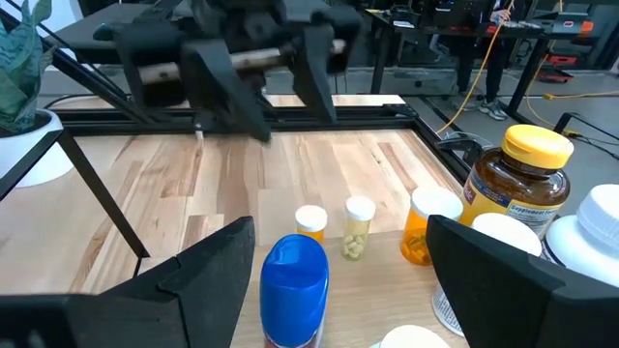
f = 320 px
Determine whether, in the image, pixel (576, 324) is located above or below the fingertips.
Below.

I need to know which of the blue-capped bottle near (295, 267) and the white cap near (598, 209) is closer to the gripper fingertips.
The blue-capped bottle.

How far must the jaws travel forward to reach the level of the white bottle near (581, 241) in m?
0.075 m.

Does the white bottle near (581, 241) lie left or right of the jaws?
Right.

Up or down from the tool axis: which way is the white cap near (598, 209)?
Down.

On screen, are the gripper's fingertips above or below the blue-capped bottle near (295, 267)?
Above.

